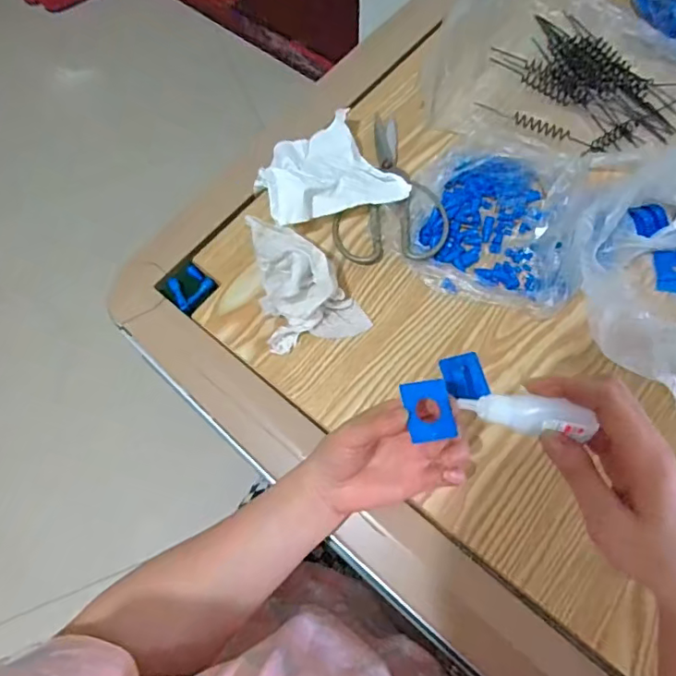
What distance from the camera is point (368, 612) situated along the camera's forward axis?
1.836 feet

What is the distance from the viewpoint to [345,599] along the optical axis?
56.2 centimetres

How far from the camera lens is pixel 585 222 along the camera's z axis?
467mm

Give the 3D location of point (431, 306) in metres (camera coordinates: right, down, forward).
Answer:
(0.086, -0.029, 0.503)

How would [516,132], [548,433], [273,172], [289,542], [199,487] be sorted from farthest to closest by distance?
1. [199,487]
2. [516,132]
3. [273,172]
4. [289,542]
5. [548,433]

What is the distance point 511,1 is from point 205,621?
71.1cm

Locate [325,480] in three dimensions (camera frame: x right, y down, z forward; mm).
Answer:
(-9, 106, 406)

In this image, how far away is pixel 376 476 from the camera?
41.8cm

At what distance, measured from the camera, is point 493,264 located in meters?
0.52

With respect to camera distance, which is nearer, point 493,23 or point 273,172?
point 273,172

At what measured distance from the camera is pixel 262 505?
42.2 centimetres

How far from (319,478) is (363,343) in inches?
5.41

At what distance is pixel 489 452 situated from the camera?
0.46 metres

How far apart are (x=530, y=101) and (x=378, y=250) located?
0.26 m

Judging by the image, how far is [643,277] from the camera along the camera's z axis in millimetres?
507

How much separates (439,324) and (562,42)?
39.1cm

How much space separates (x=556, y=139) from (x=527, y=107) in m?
0.05

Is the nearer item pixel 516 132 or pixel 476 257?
pixel 476 257

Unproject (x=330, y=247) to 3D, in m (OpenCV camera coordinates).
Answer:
(-0.008, -0.089, 0.534)

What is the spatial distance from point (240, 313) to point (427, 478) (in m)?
0.22

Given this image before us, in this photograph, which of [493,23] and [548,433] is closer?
[548,433]

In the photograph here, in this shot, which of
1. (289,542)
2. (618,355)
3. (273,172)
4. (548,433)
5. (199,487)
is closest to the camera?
(548,433)

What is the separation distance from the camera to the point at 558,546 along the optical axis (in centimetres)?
42.5
